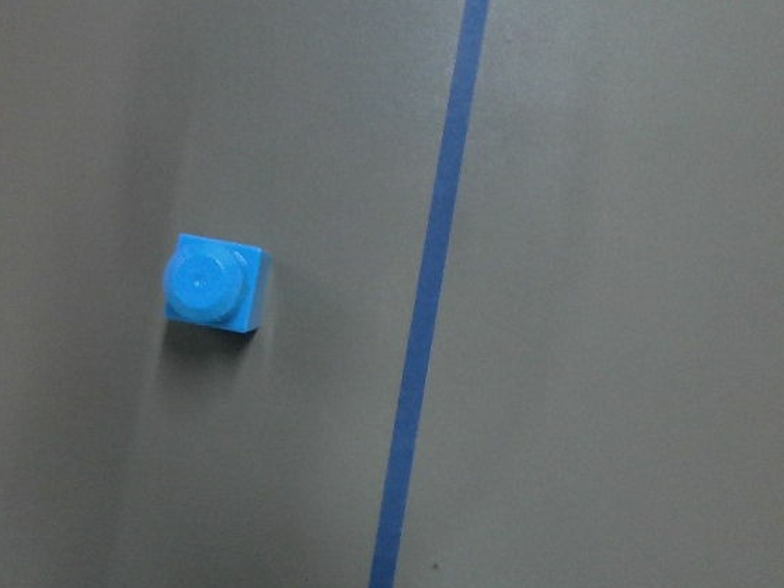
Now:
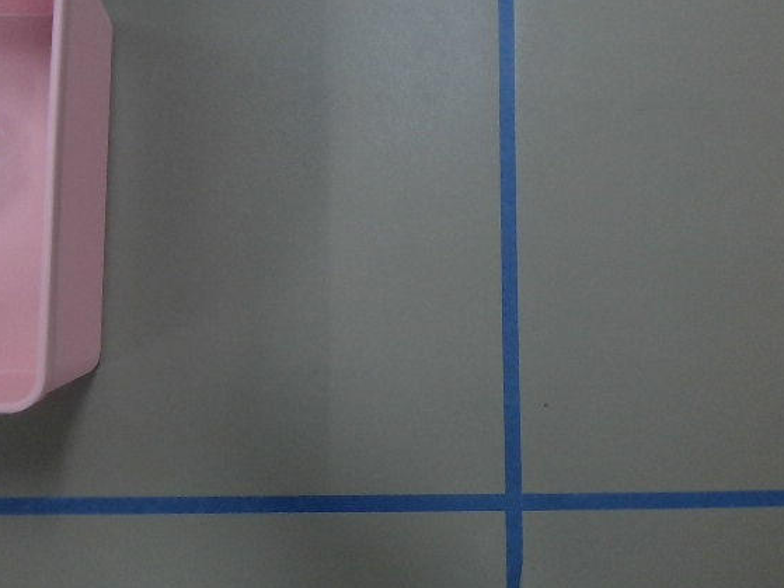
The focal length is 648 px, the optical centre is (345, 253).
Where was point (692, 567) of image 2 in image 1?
out of view
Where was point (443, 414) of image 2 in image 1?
[281, 554]
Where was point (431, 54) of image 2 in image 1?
[359, 20]
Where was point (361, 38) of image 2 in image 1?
out of view
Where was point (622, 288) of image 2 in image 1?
[580, 412]
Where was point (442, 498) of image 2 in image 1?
out of view
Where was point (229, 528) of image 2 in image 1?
out of view
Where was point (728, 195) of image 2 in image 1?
[769, 298]
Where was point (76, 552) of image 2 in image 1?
out of view
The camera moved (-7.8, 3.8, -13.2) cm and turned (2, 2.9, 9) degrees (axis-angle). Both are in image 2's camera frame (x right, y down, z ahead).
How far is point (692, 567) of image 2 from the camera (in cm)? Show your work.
Match in image 1: out of view, so can't triangulate
Depth ≈ 38.6 cm
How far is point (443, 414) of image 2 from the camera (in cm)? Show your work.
Match in image 1: (281, 554)
Lens distortion: small
Corrected for the turn = (281, 554) rotated by (-2, -2.9, -9) degrees = (297, 592)
Shift in y = 592 - 414 = 178 px
Pixels from centre = 592 - 253 = 339 px
Depth = (focal length × move down - pixels from centre × move ahead) / shift = (648 × 3.8 - 339 × (-13.2)) / 178 = (2462.4 - (-4474.8)) / 178 = 6937.2 / 178 = 39.0 cm
